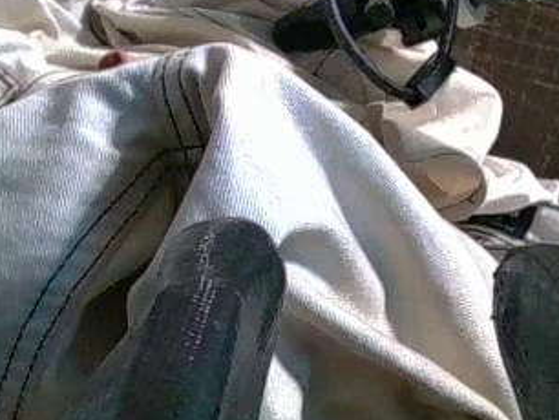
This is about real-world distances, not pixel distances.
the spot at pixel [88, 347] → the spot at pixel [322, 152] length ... 75 millimeters
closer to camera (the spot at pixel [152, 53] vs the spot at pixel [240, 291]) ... The spot at pixel [240, 291]
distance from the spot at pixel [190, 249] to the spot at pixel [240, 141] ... 78 millimeters
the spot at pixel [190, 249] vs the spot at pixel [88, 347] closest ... The spot at pixel [190, 249]
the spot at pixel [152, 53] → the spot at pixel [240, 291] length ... 298 millimeters
